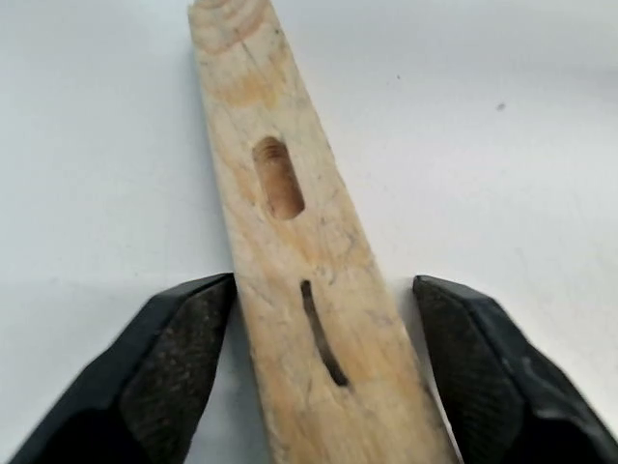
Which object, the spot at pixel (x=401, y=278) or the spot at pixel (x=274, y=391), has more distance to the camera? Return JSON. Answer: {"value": "spot at pixel (x=401, y=278)"}
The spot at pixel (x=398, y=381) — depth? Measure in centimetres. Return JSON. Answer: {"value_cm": 7}
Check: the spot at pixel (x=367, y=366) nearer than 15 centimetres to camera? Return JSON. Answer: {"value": true}
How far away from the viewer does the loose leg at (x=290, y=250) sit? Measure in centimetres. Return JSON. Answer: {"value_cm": 8}
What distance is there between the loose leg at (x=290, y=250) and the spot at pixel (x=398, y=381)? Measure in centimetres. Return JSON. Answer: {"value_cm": 4}
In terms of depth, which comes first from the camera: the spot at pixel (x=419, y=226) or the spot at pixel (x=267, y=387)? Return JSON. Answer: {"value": "spot at pixel (x=267, y=387)"}
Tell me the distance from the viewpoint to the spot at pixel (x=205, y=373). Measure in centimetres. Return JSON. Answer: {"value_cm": 8}
